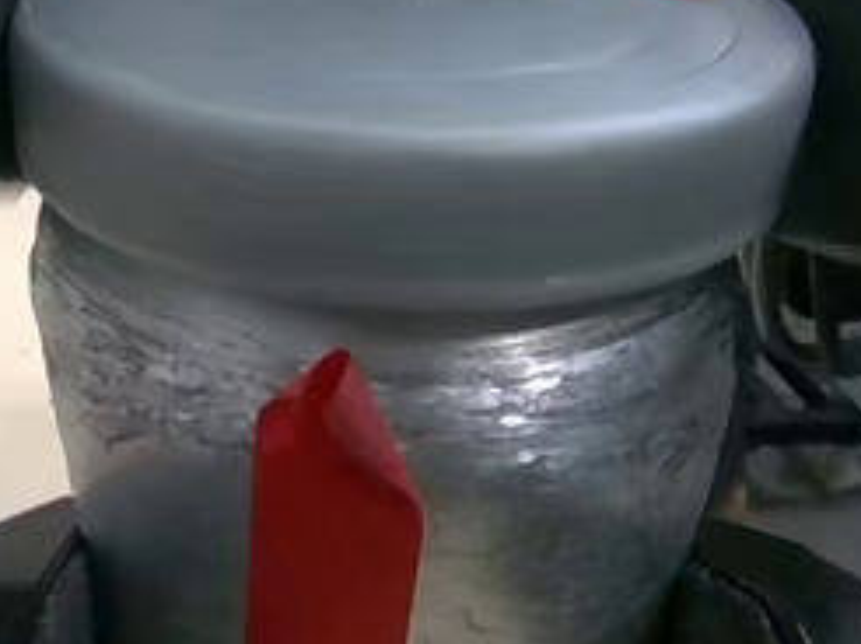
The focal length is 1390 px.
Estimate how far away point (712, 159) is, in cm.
6.9
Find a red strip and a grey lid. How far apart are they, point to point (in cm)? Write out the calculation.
Red strip: at (330, 491), depth ≈ 7.3 cm
Grey lid: at (309, 96), depth ≈ 6.8 cm
Offset in the image plane ≈ 2.0 cm
Depth offset = 7.3 - 6.8 = 0.5 cm
Distance = sqrt(offset in the image plane^2 + depth offset^2) = sqrt(2.0^2 + 0.5^2) = 2.1 cm
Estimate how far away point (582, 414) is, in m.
0.07
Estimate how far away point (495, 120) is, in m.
0.07
